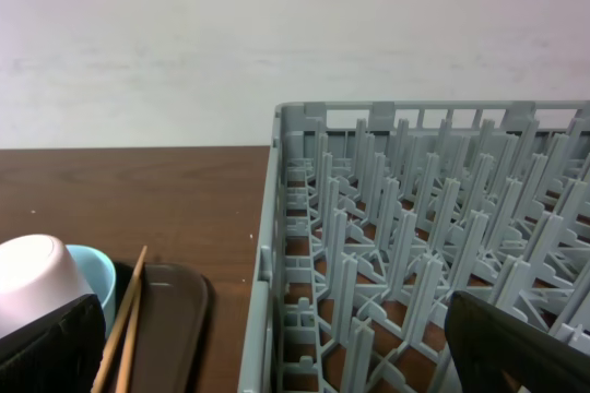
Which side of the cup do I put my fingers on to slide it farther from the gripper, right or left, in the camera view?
right
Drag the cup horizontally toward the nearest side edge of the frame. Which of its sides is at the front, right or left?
left
